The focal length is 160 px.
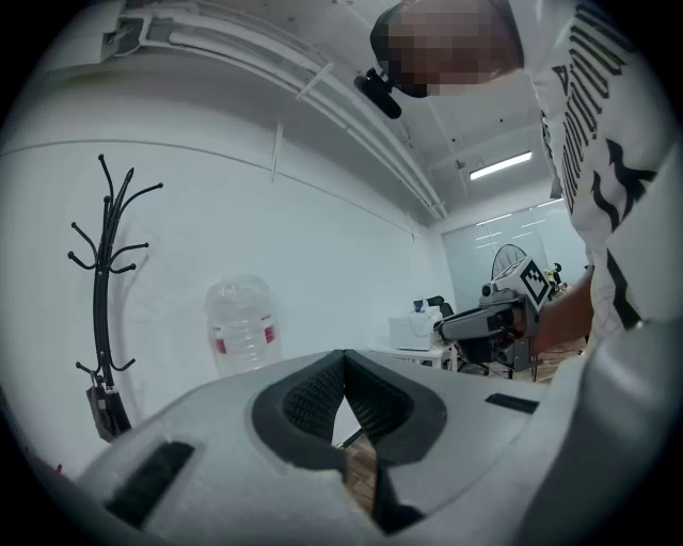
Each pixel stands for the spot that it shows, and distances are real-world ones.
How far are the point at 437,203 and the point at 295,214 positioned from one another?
2.81 m

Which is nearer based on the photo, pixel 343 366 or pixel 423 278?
pixel 343 366

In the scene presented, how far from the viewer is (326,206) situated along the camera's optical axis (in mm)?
1341

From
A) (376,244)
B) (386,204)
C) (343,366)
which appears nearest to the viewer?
(343,366)

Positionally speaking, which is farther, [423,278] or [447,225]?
[447,225]

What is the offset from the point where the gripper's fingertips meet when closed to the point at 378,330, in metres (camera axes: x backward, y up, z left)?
(-1.382, -0.503, -0.346)

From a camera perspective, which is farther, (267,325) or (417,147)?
(417,147)

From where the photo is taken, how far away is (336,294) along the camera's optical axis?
122.4cm

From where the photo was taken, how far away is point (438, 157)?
2504mm

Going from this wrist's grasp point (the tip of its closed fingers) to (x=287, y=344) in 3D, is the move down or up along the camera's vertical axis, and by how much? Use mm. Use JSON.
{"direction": "down", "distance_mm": 374}

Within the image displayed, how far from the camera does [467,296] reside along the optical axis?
3.00 meters

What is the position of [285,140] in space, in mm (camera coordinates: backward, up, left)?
(-1157, 1187, 502)

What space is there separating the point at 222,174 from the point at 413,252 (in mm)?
2614

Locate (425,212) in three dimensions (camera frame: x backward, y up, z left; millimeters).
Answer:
(-3479, 1441, -1996)

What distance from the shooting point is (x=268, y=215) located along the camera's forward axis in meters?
0.95

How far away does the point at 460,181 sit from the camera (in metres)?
2.91

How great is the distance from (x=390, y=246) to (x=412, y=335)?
3.948ft

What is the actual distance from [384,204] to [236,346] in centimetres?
231.4

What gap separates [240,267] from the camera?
78.4cm

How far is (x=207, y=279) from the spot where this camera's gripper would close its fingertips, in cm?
85.5

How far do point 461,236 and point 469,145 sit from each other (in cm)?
189.6

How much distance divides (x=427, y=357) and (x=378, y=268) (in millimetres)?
995

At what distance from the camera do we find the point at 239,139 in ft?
2.81

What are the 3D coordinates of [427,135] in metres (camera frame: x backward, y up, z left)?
(-2.101, 2.381, -1.485)

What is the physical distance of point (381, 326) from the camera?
153.9cm

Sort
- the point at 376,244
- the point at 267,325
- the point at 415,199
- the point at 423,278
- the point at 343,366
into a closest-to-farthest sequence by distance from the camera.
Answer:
the point at 343,366, the point at 267,325, the point at 376,244, the point at 423,278, the point at 415,199

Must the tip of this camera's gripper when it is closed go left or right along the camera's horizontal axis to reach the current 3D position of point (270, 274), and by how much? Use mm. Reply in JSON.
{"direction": "left", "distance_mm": 425}
